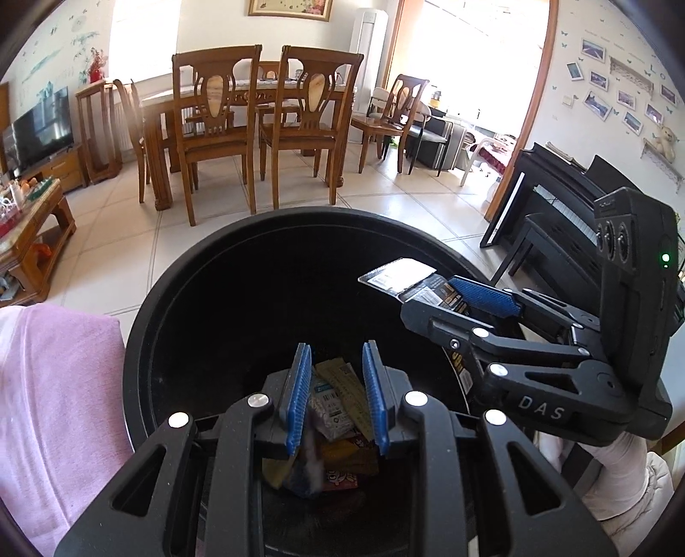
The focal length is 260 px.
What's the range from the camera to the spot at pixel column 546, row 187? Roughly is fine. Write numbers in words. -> ninety-nine centimetres
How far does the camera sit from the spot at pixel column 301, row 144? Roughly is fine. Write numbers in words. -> one hundred thirty-nine centimetres
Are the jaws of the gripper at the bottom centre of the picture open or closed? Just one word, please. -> Open
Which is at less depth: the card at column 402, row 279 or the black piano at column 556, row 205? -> the card
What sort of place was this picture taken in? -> It was taken in a home's living and dining area with a pale tiled floor.
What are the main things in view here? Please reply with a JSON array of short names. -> ["black round bin", "packets", "black grippers with blue tips", "wooden chairs", "dining table", "piano", "television", "pink cloth", "wall photos"]
